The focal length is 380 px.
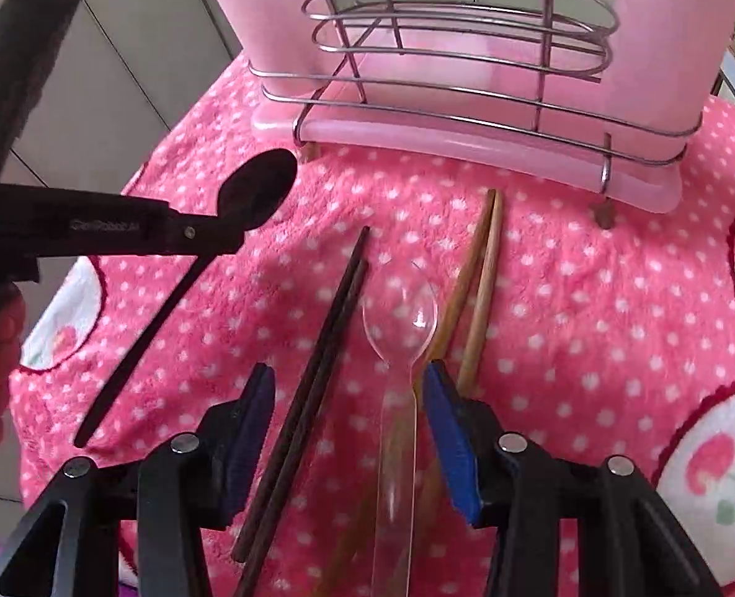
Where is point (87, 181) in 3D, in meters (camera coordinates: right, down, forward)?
(-0.638, -0.256, 0.667)

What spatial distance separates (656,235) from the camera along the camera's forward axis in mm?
167

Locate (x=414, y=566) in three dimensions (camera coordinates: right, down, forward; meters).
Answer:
(0.021, 0.111, 0.129)

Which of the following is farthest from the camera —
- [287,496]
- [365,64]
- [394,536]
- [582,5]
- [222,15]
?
[222,15]

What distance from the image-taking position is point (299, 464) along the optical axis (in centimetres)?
15.8

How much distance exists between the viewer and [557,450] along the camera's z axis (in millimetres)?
139

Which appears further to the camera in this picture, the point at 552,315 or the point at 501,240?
the point at 501,240

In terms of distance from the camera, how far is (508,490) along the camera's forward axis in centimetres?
6.8

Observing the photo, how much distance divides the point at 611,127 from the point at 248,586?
0.265 metres

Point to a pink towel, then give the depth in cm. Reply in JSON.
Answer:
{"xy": [563, 310], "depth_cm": 16.4}

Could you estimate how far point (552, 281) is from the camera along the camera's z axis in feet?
0.562

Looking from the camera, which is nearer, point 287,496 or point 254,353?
point 287,496

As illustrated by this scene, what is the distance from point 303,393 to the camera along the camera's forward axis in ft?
0.551

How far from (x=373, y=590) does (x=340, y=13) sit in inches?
10.06

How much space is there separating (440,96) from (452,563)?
0.229m

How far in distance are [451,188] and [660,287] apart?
5.12 inches

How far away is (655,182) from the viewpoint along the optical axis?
14.3 centimetres

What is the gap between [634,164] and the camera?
145 mm
